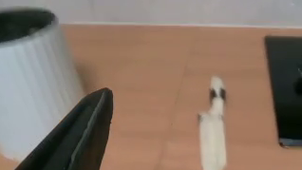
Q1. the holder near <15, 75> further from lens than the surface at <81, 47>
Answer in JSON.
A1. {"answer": false}

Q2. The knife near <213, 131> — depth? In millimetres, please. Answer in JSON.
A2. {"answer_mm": 503}

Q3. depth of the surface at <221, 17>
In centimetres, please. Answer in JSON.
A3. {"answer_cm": 88.1}

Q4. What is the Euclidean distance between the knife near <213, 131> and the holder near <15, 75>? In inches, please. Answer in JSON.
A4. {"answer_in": 11.6}

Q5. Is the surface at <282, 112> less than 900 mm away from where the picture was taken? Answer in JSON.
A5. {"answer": true}

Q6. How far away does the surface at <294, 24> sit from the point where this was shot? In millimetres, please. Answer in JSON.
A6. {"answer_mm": 837}

